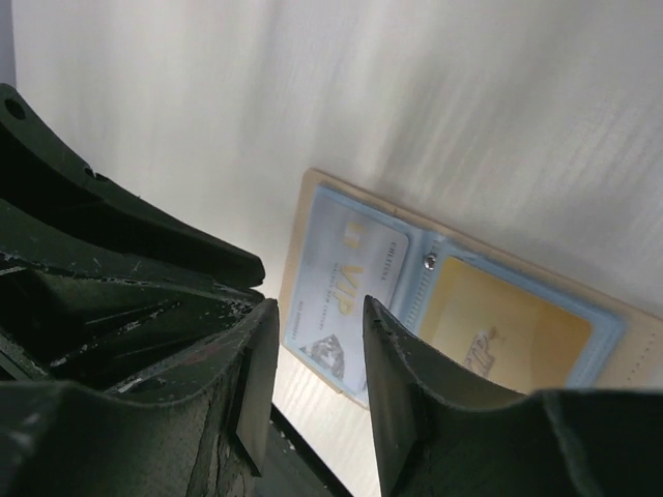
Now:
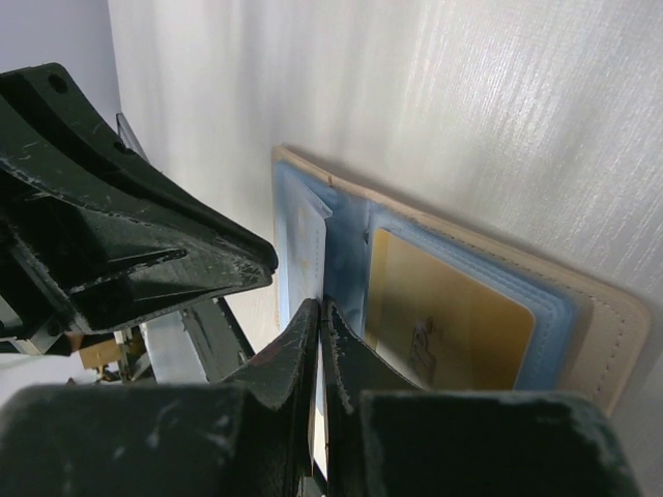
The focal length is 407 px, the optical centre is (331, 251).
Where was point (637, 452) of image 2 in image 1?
out of view
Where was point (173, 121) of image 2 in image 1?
[134, 128]
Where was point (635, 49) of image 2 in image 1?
out of view
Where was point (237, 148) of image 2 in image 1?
[258, 170]
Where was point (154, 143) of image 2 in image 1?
[87, 147]
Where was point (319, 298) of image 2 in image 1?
moved
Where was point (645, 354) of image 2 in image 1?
out of view
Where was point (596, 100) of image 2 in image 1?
out of view
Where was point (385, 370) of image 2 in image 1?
on the gripper
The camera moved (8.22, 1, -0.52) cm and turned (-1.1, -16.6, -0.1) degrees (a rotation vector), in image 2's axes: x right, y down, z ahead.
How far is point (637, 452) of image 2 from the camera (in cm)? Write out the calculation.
Same point in image 1: out of view, so can't triangulate
Depth: about 8.1 cm
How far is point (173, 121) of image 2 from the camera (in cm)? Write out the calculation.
Same point in image 1: (134, 128)
Lens distortion: small
Without the rotation = (134, 128) rotated by (1.1, 16.6, 0.1) degrees = (264, 130)
Parallax in x = 264 - 173 = 91 px
Pixels from centre = 264 - 331 = -67 px
Depth = (focal length * move right - pixels from centre * move ahead) / parallax = (407 * 8.22 - (-67) * (-0.52)) / 91 = (3345.54 - 34.84) / 91 = 3310.7 / 91 = 36.4 cm
